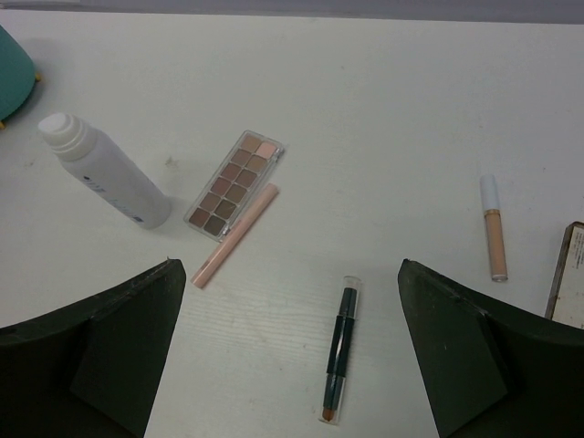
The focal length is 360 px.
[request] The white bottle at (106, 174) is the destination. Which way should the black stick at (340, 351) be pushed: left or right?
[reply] left
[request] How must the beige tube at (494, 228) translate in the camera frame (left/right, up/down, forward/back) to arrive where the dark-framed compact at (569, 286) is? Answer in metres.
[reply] right: 0.048, down: 0.048, back: 0.029
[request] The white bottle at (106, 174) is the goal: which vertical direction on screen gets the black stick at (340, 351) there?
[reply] up
